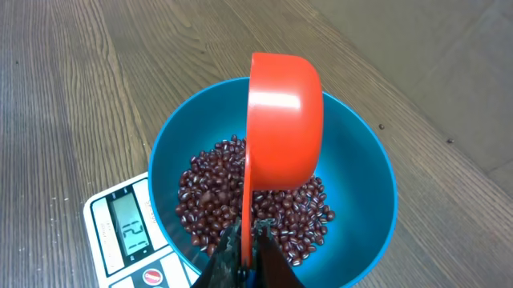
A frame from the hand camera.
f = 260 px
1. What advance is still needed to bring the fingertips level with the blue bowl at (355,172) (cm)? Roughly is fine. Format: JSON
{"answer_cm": 11}
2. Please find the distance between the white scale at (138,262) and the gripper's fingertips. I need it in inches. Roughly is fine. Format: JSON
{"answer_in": 6}
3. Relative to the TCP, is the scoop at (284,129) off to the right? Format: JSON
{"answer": true}
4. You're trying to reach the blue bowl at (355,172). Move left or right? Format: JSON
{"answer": "right"}
